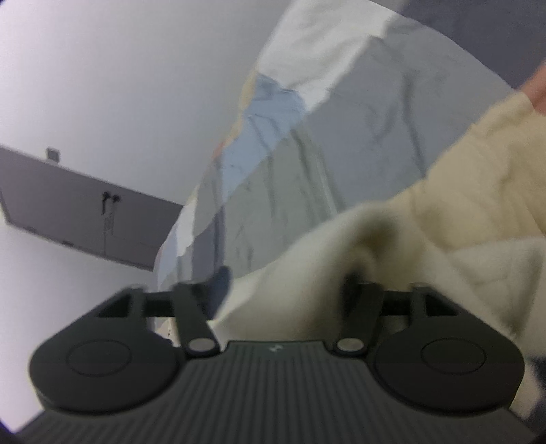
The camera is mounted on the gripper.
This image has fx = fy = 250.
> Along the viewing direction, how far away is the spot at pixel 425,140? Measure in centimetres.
Its depth is about 14.1 cm.
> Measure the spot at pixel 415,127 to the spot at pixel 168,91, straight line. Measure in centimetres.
The distance is about 103.7 cm.
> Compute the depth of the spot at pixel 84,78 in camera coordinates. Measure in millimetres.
About 732 mm from the camera.
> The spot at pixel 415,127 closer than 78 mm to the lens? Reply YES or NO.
NO.
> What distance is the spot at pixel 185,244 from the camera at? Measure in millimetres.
The spot at pixel 185,244 sits about 647 mm away.
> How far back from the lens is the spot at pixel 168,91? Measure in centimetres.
Close to 90.0 cm.
